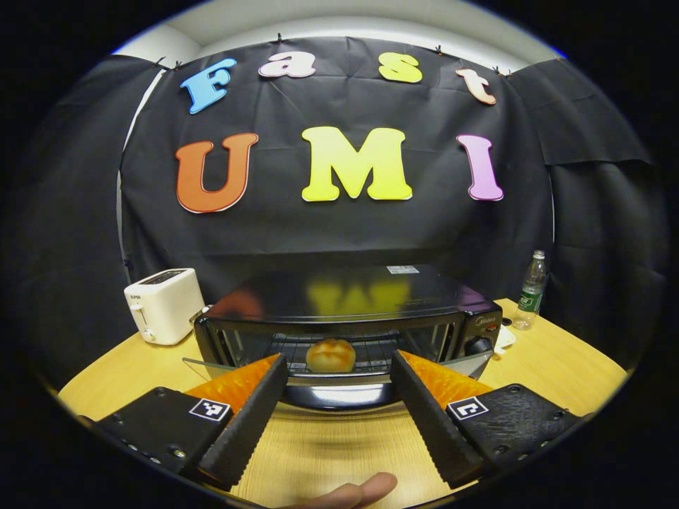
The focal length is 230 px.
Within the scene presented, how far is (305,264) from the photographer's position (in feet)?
2.042

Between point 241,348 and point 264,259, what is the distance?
41.1cm

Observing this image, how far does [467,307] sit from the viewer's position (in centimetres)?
18.6

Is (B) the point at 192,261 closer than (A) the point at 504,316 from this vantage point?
No

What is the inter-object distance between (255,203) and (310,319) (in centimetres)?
51.4

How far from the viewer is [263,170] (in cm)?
58.4

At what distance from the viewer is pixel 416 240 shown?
2.073 ft

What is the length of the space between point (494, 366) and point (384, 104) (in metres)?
0.860

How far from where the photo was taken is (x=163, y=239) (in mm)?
577

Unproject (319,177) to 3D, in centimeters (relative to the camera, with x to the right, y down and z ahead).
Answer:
(-5.6, -24.6, 59.8)

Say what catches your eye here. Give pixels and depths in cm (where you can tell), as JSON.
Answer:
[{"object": "oven", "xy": [348, 318], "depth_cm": 18.3}, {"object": "table", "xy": [571, 367]}]

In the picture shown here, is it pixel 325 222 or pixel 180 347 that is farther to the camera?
pixel 325 222

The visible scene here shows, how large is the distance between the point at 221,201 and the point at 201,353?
53.8 centimetres

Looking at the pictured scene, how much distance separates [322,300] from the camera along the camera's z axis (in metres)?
0.227

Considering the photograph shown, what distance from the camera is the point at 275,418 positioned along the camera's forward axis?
21.6 cm

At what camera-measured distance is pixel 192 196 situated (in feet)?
1.876

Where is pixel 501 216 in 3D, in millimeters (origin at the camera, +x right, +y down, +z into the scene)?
(557, -151, 622)

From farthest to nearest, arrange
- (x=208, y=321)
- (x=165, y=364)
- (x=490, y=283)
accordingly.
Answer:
(x=490, y=283), (x=165, y=364), (x=208, y=321)
